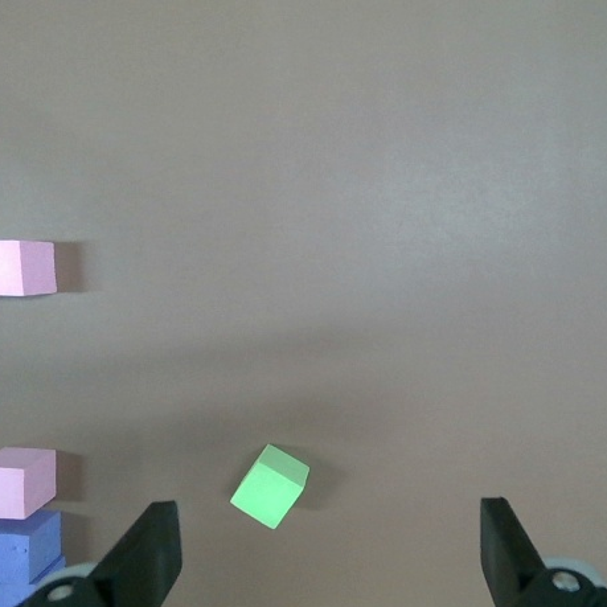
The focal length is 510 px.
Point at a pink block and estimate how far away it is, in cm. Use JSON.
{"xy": [13, 482], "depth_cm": 56.3}
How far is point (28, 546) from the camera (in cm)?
57.2
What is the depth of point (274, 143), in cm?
58.0
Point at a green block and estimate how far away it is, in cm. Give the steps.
Position in the image: (270, 489)
Edge pixels: (252, 516), (292, 456)
Size in the image = √((292 - 252)² + (516 - 456)²) = 72 px
True size ≈ 7.8 cm
Distance = focal length · true size / size in the image = 510 · 7.8 / 72 = 55.2 cm
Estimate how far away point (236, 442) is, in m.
0.620
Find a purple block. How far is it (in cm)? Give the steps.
Position in the image: (13, 549)
Edge pixels: (18, 521), (18, 583)
Size in the image = 583 - 521 = 62 px
True size ≈ 6.7 cm
Distance = focal length · true size / size in the image = 510 · 6.7 / 62 = 55.1 cm
